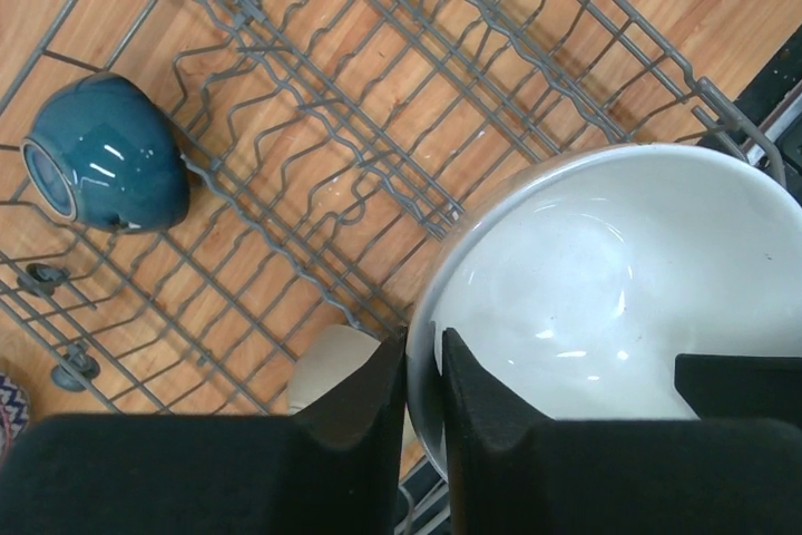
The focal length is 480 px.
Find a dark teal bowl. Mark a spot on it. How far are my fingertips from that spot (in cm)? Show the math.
Where the fingertips would meet: at (422, 332), depth ≈ 14.9 cm
Dark teal bowl: at (106, 169), depth ≈ 32.1 cm
Ahead = object depth - fingertip depth = 32.1 - 14.9 = 17.2 cm
Right of the fingertips ≈ -21.4 cm
Down from the fingertips ≈ -8.7 cm
Straight-line distance = √(ahead² + right² + down²) = √(17.2² + (-21.4)² + (-8.7)²) = 28.8 cm
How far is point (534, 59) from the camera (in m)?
0.371
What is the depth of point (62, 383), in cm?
36.5
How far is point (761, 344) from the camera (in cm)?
15.1
